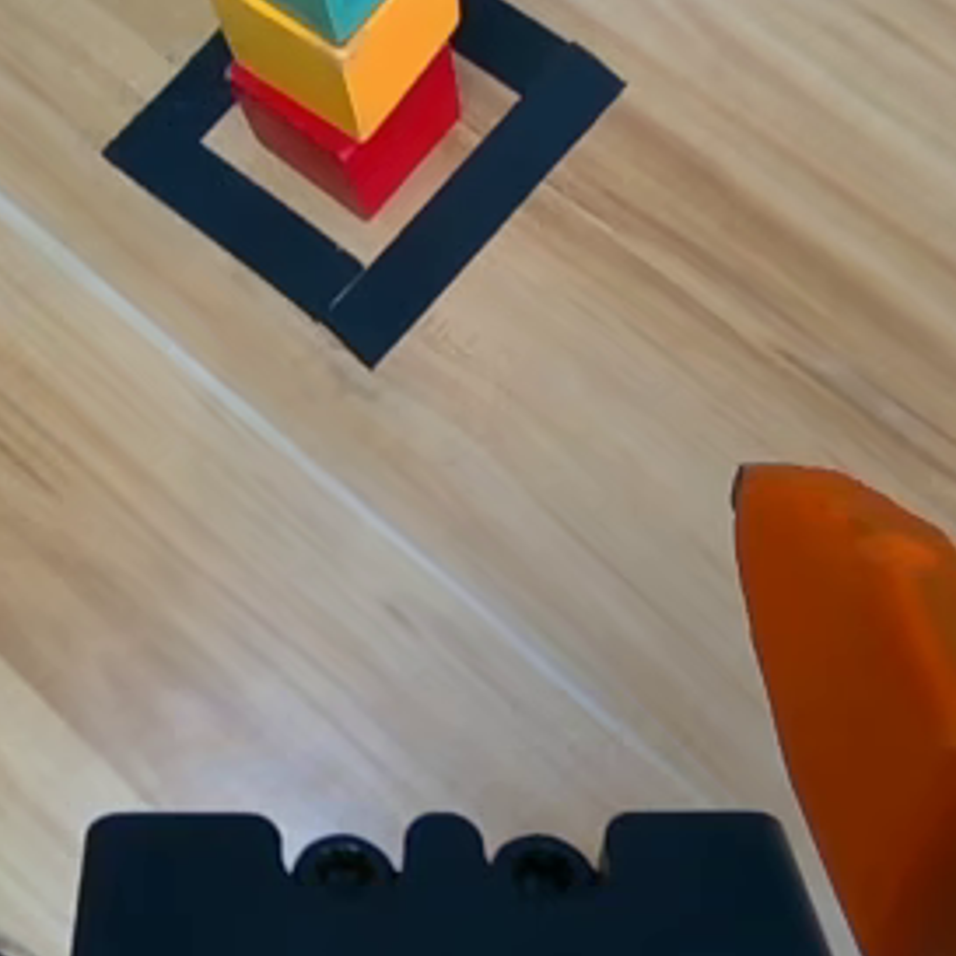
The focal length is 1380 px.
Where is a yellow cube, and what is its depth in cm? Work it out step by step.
Position in the image: (351, 85)
Endpoints: (240, 62), (454, 27)
Size in pixels = sqrt((454 - 240)^2 + (62 - 27)^2) = 217 px
Actual size: about 5.1 cm
Distance from the camera = focal length * actual size / size in pixels = 1380 * 5.1 / 217 = 32.4 cm
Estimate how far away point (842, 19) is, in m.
0.35
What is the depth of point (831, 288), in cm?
34.0
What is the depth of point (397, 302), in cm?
36.0
